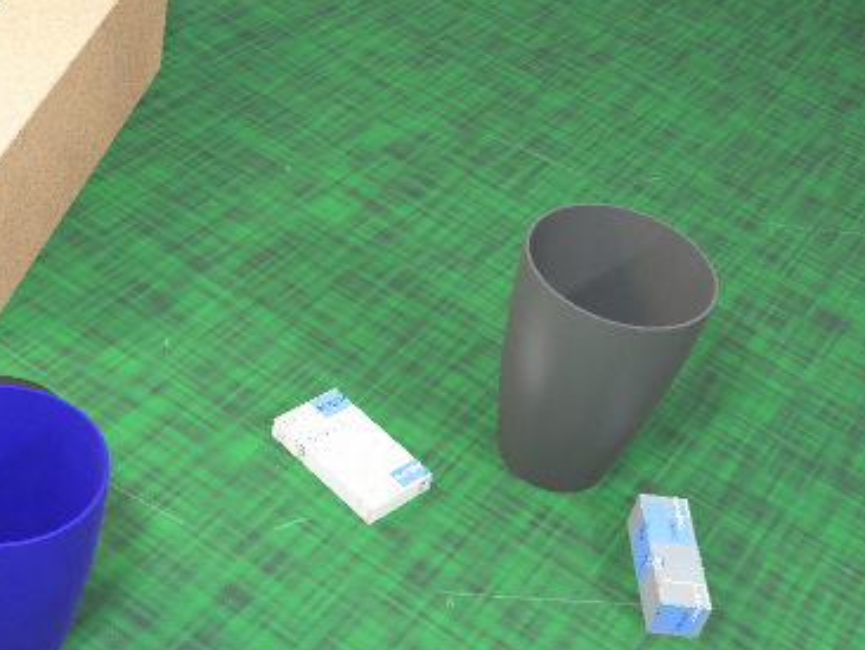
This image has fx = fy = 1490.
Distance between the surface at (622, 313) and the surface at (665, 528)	0.095 m
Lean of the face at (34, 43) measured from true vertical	90°
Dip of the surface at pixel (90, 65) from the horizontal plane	90°
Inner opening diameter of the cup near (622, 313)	0.075 m
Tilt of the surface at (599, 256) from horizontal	86°
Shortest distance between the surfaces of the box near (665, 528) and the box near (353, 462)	0.085 m
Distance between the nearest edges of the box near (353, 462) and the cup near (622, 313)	0.037 m
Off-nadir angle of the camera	51°
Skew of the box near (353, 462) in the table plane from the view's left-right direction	45°
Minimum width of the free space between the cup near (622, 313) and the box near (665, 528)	0.018 m
